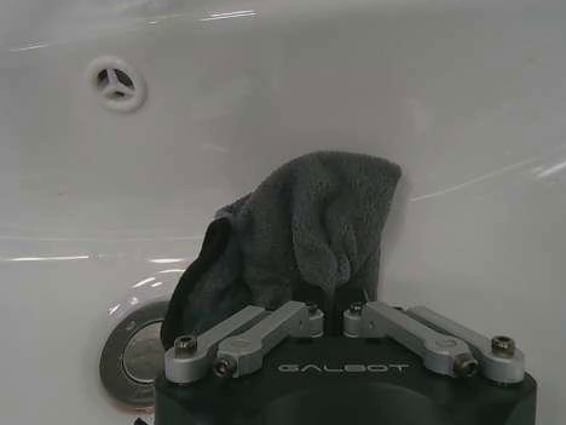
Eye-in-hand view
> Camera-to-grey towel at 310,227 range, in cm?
18.4 centimetres
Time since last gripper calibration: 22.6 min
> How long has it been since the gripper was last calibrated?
22.6 min
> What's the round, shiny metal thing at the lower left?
It's the sink's drain stopper.
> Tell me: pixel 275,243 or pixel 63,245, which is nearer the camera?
Pixel 275,243
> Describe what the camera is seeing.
A gripper is at a dark grey cloth in a glossy white basin, with a metal drain and a small overflow hole on the left.
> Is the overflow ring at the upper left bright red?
No, the overflow ring is white.
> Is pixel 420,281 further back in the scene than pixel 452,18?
Yes
